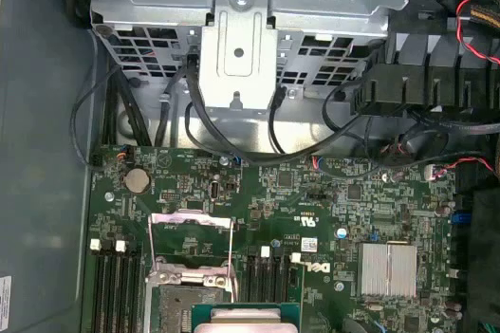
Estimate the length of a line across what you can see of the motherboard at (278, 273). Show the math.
True size: about 30.1 cm
Edge pixels: (84, 270), (449, 276)
Size in pixels = sqrt((449 - 84)^2 + (276 - 270)^2) = 365 px
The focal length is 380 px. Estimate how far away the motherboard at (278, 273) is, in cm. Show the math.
Depth = focal length * true size / size in pixels = 380 * 30.1 / 365 = 31.3 cm
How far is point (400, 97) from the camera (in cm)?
24.1
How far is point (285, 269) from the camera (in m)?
0.305
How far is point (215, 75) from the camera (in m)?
0.236
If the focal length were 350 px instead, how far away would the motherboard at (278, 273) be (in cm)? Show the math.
Depth = focal length * true size / size in pixels = 350 * 30.1 / 365 = 28.9 cm
